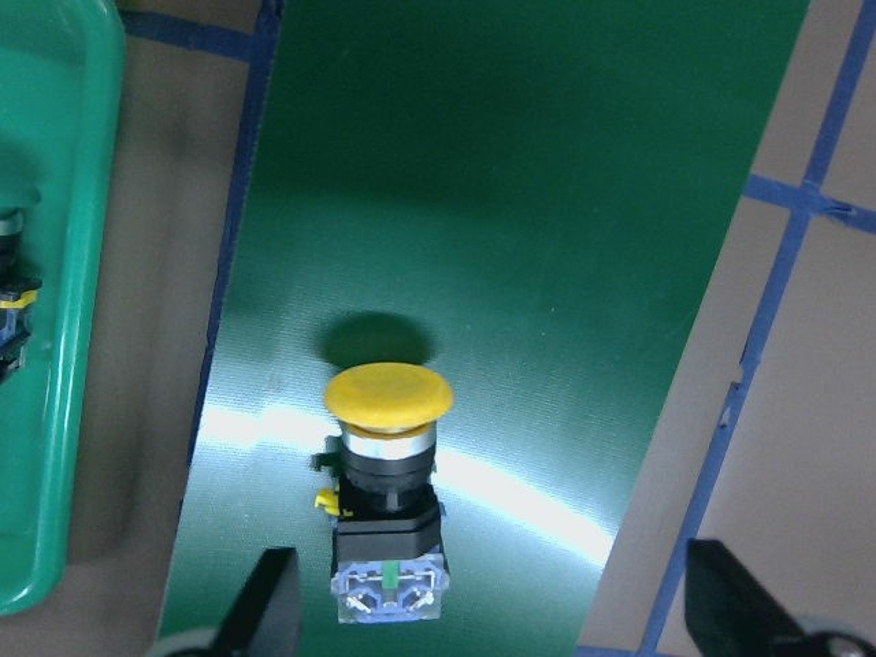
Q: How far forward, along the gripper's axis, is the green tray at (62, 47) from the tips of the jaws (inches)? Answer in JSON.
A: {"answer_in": 3.4}
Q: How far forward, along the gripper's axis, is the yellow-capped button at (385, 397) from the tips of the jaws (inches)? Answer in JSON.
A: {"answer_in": 1.2}
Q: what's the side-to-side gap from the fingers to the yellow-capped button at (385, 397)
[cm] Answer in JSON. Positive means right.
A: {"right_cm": -2.8}
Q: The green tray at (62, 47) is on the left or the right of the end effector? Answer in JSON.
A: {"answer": "left"}
